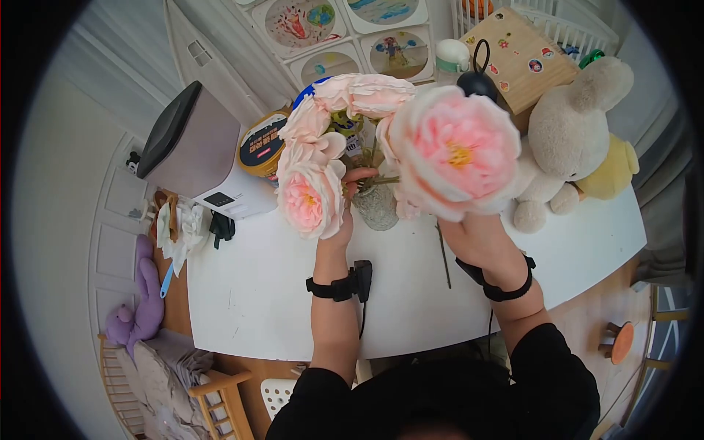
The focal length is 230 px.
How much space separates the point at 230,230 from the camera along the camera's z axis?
1.768 feet

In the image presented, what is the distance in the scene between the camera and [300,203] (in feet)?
0.772

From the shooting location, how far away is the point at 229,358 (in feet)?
3.641

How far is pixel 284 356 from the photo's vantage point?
17.15 inches

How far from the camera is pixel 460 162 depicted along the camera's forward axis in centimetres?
11.8

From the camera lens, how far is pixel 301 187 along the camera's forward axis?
0.746ft

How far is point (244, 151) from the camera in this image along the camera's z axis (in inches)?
14.62

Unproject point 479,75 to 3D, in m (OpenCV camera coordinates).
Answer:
(0.195, -0.234, 0.262)

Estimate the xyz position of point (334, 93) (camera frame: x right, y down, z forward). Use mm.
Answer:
(-24, -142, 217)

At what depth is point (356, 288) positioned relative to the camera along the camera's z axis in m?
0.362

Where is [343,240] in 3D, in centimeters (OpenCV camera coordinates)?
(-1.9, 2.5, 31.9)

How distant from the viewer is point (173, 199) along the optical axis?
0.466 metres

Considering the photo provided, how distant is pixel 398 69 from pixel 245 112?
1110 millimetres

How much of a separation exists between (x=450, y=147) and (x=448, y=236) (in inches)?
3.67

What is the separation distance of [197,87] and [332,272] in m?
0.405

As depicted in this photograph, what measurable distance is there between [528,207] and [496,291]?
18.5cm

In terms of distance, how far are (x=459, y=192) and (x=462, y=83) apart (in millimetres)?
318
